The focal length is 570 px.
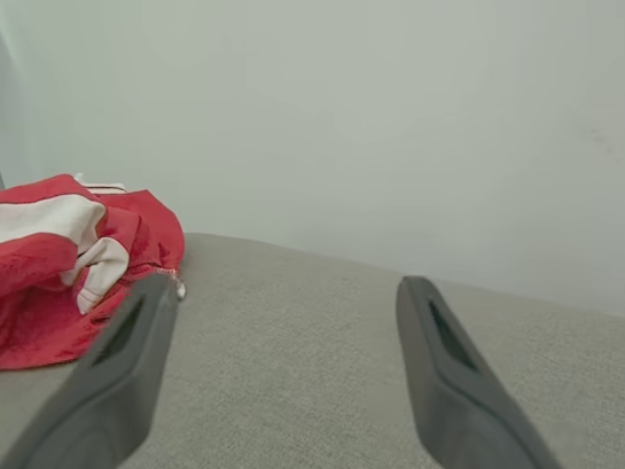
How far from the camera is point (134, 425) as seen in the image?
8.5 centimetres

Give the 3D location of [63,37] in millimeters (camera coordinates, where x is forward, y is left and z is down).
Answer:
(921, 420, -333)

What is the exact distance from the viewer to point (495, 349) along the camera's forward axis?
0.35 m

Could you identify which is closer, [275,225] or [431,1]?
[431,1]

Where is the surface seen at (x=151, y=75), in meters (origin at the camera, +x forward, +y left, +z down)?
(0.830, 0.241, -0.239)

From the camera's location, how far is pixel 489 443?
0.07m

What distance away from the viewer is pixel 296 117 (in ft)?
2.33

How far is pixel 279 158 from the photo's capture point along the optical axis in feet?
2.47

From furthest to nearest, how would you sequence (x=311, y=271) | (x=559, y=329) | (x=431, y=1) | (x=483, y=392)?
(x=431, y=1)
(x=311, y=271)
(x=559, y=329)
(x=483, y=392)

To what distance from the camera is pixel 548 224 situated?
22.63 inches

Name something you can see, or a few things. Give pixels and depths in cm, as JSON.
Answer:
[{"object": "garment", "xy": [0, 280], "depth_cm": 34.6}]

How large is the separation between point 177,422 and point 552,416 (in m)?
0.19

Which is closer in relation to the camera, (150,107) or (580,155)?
(580,155)

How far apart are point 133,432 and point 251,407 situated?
232 millimetres

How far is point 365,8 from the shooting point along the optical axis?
599mm

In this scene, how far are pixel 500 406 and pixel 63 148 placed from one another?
1.11 metres

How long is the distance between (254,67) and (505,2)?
12.65 inches

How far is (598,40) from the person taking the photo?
0.49 meters
